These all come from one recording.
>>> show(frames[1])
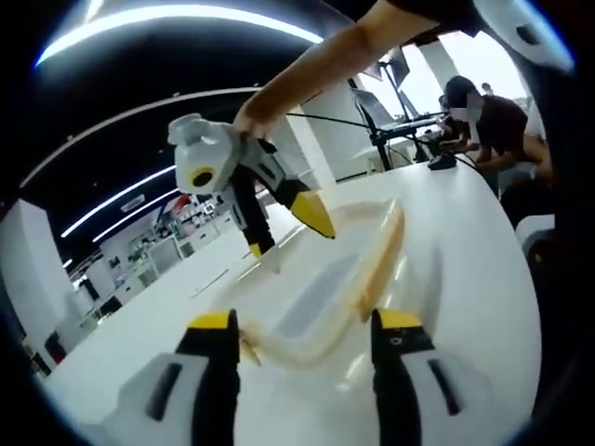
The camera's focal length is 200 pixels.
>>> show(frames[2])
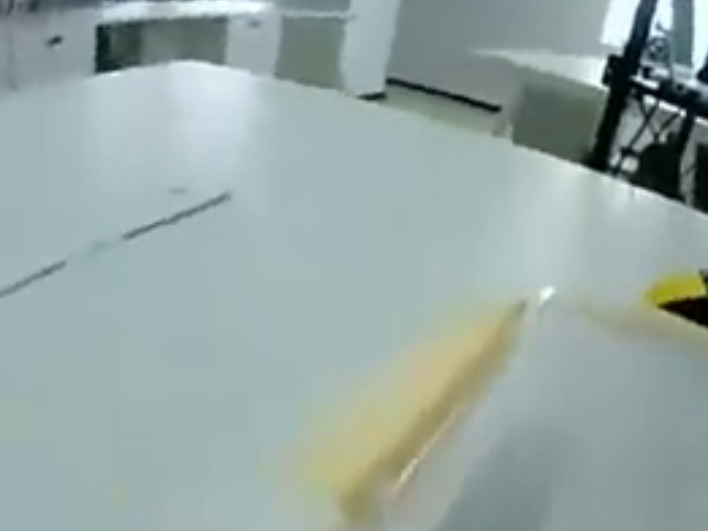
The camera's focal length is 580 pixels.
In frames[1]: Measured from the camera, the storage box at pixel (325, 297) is 22.1 centimeters away.
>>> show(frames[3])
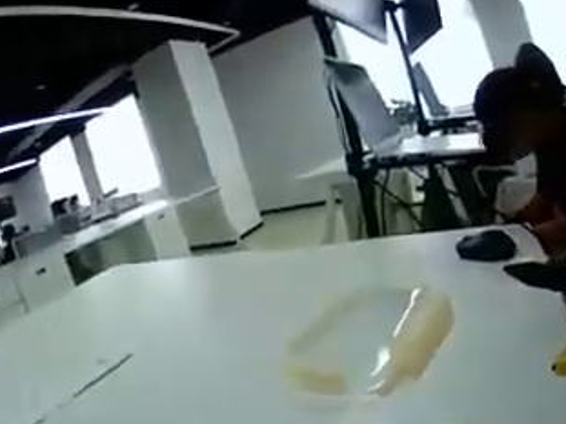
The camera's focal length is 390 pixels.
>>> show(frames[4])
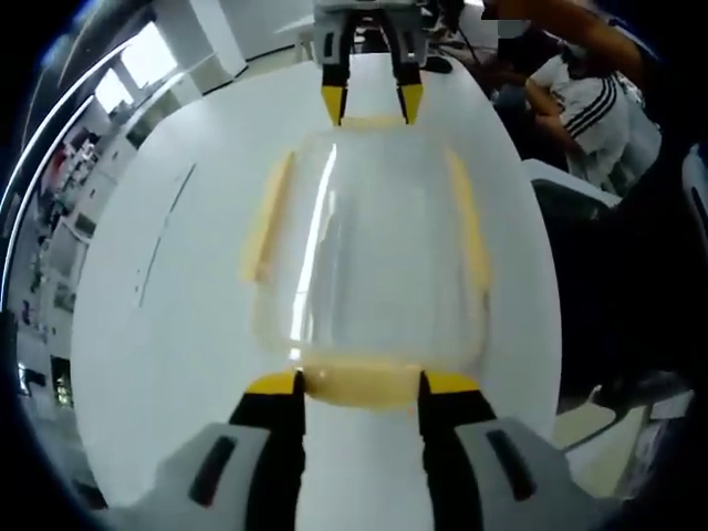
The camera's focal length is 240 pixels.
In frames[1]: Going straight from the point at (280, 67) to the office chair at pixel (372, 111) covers 307.3 centimeters.
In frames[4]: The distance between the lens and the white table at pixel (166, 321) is 23.4 centimeters.
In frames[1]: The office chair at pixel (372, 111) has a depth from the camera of 74.0 centimeters.
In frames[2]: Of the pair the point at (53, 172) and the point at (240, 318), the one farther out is the point at (53, 172).
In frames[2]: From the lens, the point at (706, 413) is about 28.1 centimeters away.
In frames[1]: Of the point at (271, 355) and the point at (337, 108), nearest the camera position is the point at (271, 355).
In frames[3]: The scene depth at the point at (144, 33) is 382.1 centimeters.
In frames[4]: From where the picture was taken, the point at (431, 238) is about 21.1 centimeters away.
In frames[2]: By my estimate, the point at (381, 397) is 27.8 centimeters from the camera.
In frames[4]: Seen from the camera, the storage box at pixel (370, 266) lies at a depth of 20.7 centimeters.
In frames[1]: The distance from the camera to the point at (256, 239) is 24.5 centimeters.
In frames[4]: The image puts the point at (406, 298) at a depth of 19.8 centimeters.
